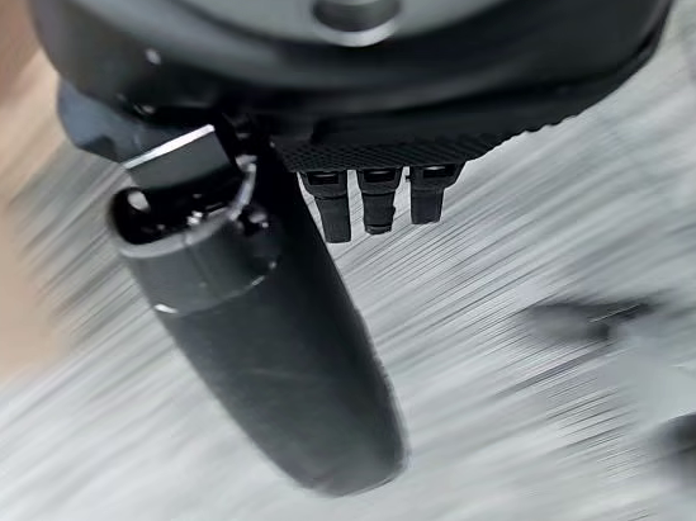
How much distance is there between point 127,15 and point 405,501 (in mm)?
756

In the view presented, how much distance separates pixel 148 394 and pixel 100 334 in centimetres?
17.2

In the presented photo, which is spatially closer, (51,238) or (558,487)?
(558,487)

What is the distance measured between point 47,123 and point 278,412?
2.921 feet

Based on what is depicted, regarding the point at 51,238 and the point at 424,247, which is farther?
the point at 51,238

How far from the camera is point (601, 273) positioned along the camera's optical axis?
0.530 metres

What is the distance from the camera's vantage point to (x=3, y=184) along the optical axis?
0.744 meters

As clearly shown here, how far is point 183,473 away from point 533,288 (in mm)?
771

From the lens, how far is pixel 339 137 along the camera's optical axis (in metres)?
0.067

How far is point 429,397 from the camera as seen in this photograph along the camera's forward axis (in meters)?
0.620

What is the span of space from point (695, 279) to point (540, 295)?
0.575ft

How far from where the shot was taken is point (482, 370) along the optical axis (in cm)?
59.0

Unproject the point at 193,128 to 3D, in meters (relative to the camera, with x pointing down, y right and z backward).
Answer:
(-0.020, -0.023, -0.056)

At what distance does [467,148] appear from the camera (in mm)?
78

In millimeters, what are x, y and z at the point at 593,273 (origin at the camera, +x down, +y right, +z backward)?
(17, 331, -533)

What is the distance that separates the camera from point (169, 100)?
5.3cm

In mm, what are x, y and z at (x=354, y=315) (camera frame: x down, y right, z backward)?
(11, 1, -80)

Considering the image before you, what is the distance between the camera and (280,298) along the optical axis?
6.4cm

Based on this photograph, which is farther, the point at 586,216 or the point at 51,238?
the point at 51,238

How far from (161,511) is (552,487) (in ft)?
2.590

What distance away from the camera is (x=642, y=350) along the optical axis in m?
0.522
